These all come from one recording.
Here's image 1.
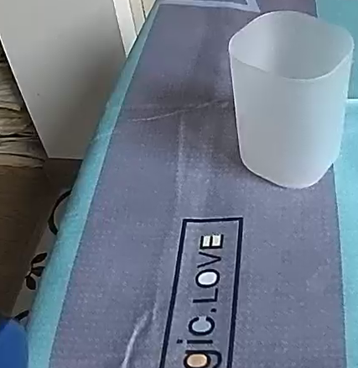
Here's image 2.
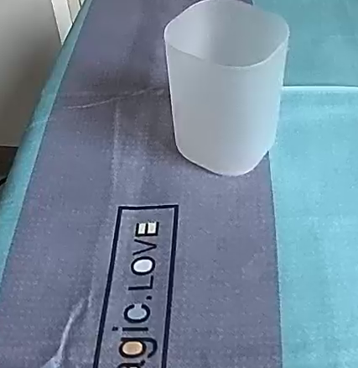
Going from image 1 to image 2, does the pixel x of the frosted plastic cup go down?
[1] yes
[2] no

[1]

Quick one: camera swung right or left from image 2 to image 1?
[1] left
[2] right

[1]

